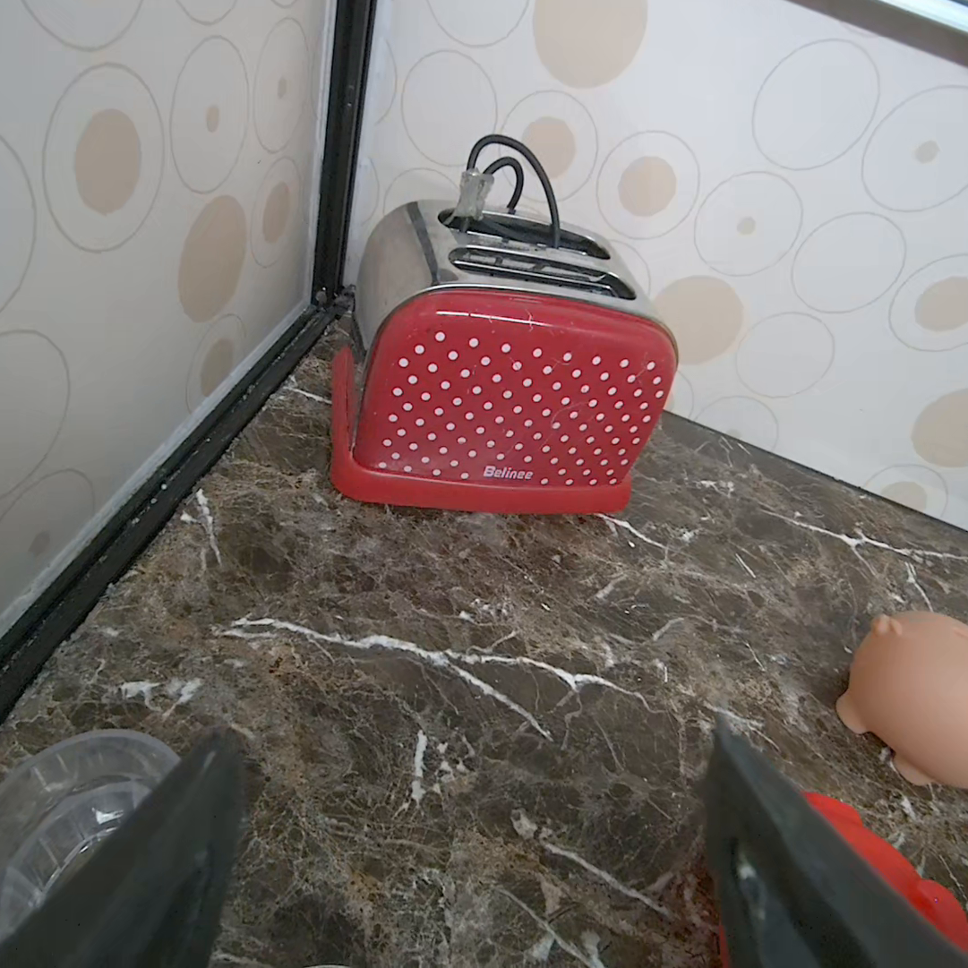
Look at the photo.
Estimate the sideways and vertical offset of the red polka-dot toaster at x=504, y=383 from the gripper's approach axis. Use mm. right 27mm, then down 82mm
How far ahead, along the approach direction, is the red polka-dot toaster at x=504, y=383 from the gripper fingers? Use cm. about 34.5cm
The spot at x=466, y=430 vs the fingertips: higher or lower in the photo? higher
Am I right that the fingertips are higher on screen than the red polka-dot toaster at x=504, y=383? no
